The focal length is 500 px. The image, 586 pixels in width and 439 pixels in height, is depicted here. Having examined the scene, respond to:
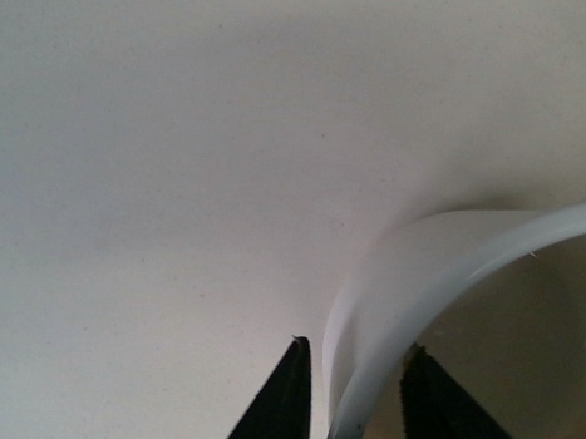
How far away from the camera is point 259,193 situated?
15.3 cm

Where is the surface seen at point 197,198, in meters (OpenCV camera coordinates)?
(-0.029, -0.006, 0.154)

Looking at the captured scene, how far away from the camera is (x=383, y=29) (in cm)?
15.1

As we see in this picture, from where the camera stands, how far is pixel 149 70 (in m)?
0.154

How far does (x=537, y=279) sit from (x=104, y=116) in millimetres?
141

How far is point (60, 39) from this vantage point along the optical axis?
0.156 m

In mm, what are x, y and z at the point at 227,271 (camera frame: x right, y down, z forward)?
(-20, 16, 154)

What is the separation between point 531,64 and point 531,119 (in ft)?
0.054

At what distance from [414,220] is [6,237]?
0.126 meters

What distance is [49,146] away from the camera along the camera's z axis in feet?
0.513

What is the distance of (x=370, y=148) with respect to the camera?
15.1 cm

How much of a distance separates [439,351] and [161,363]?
0.283 feet

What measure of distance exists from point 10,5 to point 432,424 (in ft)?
0.541

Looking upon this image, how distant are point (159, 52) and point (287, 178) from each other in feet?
0.177

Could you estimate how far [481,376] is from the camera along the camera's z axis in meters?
0.149

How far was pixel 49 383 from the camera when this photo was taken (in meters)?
0.157

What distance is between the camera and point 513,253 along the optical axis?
0.223 ft

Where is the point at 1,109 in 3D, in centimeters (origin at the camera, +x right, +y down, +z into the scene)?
(-8.9, -3.3, 15.7)
